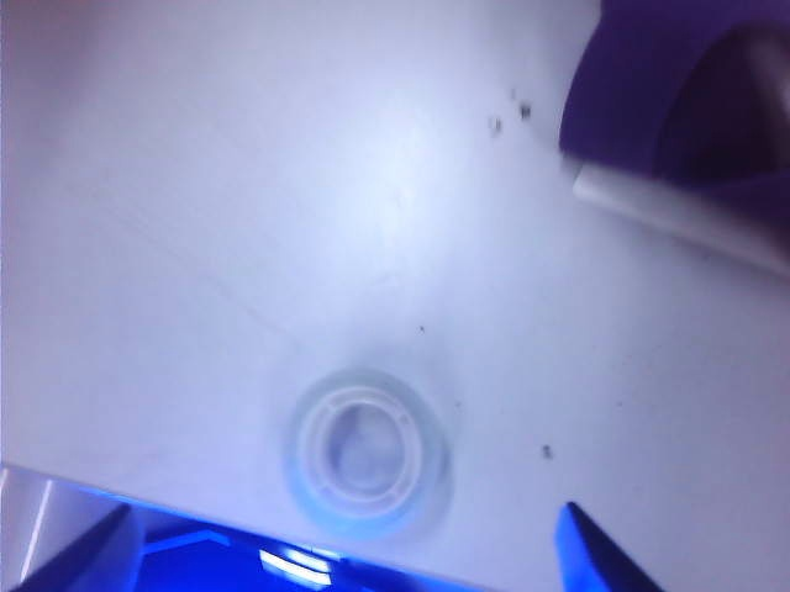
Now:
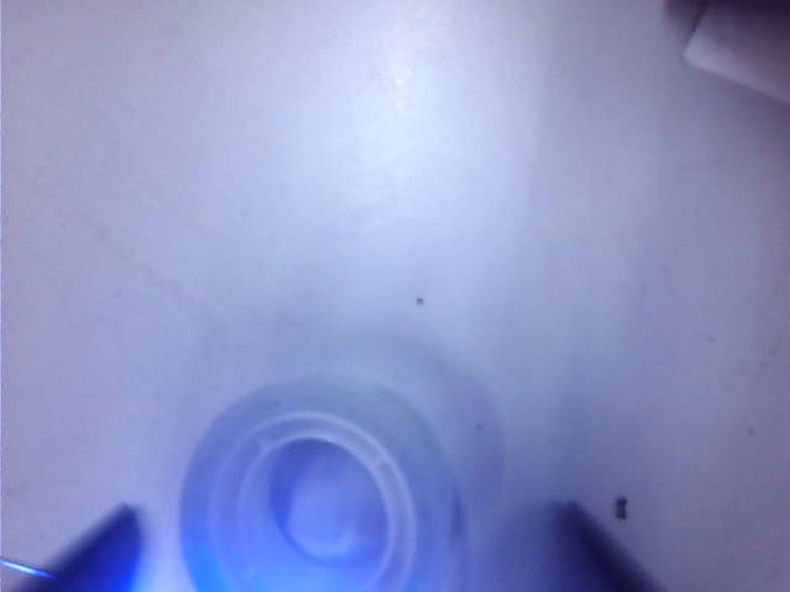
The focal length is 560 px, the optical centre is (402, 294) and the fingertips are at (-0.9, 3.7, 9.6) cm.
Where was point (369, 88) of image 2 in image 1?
[386, 199]
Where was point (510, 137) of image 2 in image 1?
[471, 233]
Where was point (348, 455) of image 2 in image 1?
[381, 413]
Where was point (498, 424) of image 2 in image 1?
[468, 401]
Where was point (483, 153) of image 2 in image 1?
[455, 242]
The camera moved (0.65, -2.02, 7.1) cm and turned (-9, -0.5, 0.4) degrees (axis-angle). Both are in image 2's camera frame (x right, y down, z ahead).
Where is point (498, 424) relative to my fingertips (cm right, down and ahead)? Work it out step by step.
Match in image 1: (468, 401)
Lens distortion: small
Corrected for the turn = (468, 401) rotated by (9, 0.5, -0.4) degrees = (472, 311)
Shift in y = 311 - 424 = -113 px
Pixels from centre = 311 - 294 = 17 px
Depth = (focal length * move down - pixels from centre * move ahead) / shift = (560 * (-2.02) - 17 * 7.1) / (-113) = (-1131.2 - 120.7) / (-113) = -1251.9 / (-113) = 11.1 cm
Right of the camera = (x - centre x) * depth / focal length = (498 - 402) * 11.1 / 560 = 1.9 cm
Down from the camera = (y - centre y) * depth / focal length = (424 - 294) * 11.1 / 560 = 2.6 cm
From the fingertips = (right, down, depth) - fingertips = (1.9, 2.6, 11.1) - (-0.9, 3.7, 9.6) = (2.8, -1.1, 1.5) cm
Between the fingers? no
